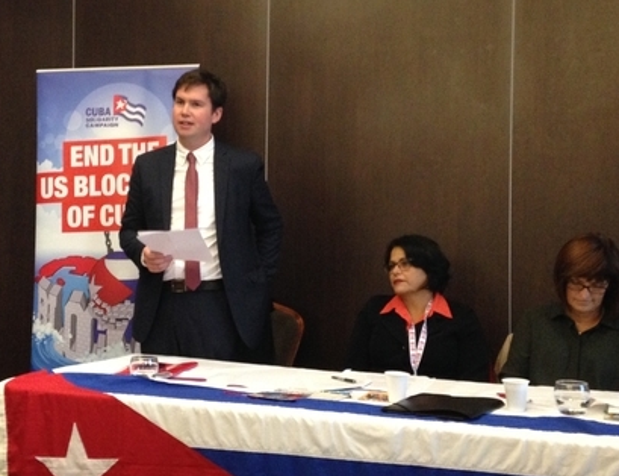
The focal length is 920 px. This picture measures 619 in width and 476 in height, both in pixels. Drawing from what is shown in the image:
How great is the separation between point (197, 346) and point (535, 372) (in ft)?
3.74

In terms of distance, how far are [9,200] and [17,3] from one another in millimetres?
954

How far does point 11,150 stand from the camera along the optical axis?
441 centimetres

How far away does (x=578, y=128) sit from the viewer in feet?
11.6

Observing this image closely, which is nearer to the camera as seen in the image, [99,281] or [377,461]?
[377,461]

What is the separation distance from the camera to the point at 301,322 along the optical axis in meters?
3.70

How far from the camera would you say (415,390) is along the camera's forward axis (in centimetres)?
248

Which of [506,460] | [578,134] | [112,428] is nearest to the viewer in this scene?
[506,460]

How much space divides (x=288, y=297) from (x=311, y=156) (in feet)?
1.99

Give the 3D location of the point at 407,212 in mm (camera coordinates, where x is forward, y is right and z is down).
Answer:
(3781, 399, -102)

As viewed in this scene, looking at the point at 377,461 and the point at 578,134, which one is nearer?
the point at 377,461

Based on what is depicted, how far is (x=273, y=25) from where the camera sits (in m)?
3.97

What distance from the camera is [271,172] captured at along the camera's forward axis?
397cm

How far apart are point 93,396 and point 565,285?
160 centimetres

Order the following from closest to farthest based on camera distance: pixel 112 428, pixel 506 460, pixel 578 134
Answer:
pixel 506 460
pixel 112 428
pixel 578 134

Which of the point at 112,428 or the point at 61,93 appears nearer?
the point at 112,428

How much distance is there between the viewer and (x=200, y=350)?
3172 millimetres

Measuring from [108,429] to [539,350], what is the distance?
4.94 feet

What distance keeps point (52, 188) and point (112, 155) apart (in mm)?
333

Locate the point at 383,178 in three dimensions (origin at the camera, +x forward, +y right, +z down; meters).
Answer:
(3.81, 0.30, -0.25)

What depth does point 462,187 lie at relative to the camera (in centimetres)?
370

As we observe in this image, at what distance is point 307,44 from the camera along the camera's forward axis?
12.9ft

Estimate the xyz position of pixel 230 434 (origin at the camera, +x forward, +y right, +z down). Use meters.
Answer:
(2.21, -0.19, 0.47)
